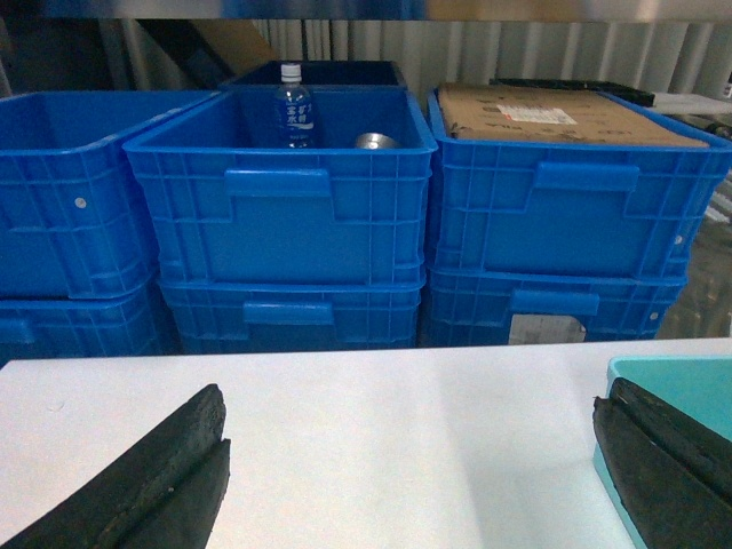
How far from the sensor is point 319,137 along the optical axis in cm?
82.3

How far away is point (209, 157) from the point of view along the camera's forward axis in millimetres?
451

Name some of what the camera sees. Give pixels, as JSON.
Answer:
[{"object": "blue box", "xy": [675, 371]}]

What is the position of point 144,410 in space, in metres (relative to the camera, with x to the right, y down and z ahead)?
(-0.219, 0.117, 0.439)

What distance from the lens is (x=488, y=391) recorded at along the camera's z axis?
18.14 inches

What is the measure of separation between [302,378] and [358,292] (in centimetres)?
11.7

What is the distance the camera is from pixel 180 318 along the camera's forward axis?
1.829 ft

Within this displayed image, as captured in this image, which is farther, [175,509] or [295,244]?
[295,244]

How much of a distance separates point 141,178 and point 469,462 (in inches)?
16.19

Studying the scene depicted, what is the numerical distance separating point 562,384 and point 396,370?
169 millimetres

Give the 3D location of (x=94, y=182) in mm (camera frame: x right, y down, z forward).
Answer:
(-267, -99, 439)

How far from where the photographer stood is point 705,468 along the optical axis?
7.5cm

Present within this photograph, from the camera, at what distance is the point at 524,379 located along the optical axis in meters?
0.48

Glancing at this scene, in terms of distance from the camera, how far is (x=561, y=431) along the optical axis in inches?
16.39

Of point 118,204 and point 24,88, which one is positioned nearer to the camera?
point 118,204

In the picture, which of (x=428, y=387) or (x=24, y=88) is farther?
(x=24, y=88)

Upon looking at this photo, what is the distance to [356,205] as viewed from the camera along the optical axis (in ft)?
1.58

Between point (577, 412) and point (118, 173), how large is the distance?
50.6cm
